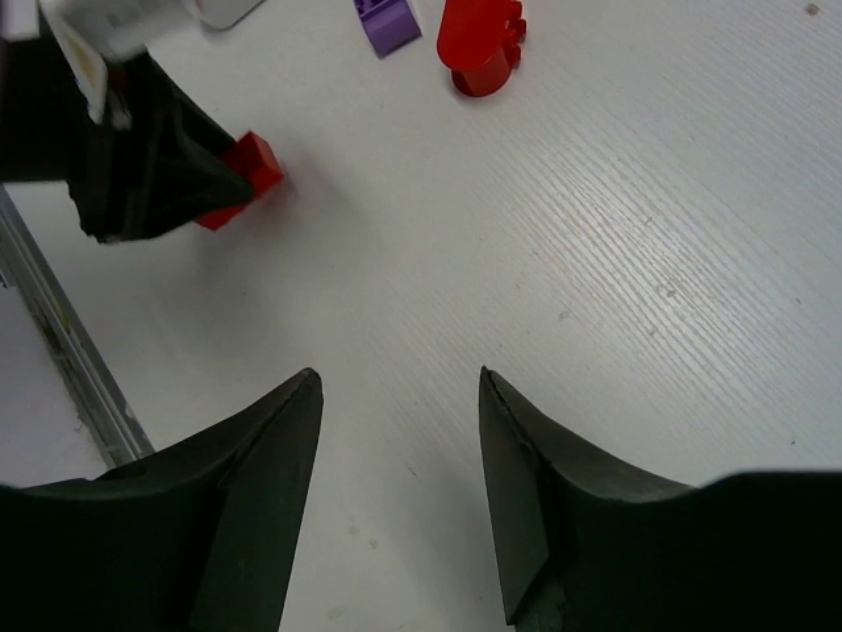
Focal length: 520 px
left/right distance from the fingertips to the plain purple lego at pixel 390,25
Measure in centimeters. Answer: 1.5 centimeters to the left.
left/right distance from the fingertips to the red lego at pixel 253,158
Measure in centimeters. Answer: 10.2 centimeters to the left.
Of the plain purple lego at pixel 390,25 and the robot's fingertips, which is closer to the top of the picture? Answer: The plain purple lego at pixel 390,25.
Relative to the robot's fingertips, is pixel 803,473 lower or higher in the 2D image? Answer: Lower.
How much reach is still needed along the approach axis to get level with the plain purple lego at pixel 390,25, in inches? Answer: 10.5 inches.
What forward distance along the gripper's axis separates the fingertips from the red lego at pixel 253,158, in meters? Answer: 0.204 meters.
